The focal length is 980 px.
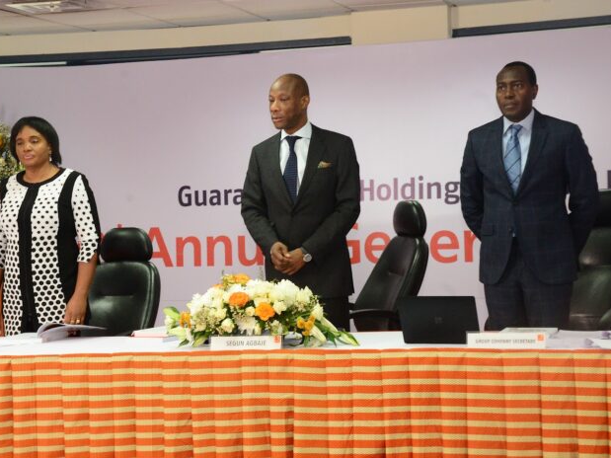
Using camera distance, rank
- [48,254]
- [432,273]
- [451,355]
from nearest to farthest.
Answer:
[451,355] < [48,254] < [432,273]

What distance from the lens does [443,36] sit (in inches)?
268

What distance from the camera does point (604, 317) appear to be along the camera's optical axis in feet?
14.7

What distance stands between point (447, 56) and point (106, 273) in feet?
9.53

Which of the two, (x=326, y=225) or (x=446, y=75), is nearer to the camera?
(x=326, y=225)

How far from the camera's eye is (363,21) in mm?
6929

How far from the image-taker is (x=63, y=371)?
2540 millimetres

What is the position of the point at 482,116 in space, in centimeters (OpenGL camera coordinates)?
(113, 72, -628)

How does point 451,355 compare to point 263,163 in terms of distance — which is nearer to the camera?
point 451,355

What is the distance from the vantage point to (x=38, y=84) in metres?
7.03

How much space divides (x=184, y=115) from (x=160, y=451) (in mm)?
4564

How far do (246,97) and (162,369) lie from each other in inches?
174

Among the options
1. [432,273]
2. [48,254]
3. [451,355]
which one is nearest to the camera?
[451,355]

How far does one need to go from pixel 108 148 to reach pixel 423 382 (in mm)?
4905

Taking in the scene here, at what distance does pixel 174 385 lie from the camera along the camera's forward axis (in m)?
2.50

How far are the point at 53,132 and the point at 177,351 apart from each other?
1.41 meters

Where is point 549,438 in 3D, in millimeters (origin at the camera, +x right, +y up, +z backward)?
(580, -499, -2329)

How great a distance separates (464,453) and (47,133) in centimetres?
203

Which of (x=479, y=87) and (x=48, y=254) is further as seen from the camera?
(x=479, y=87)

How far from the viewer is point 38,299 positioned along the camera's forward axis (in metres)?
3.55

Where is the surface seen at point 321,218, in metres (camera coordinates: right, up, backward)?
(0.07, 0.04, -4.02)

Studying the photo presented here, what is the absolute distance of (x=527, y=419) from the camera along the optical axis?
2.34 metres

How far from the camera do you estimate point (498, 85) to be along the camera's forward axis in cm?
400
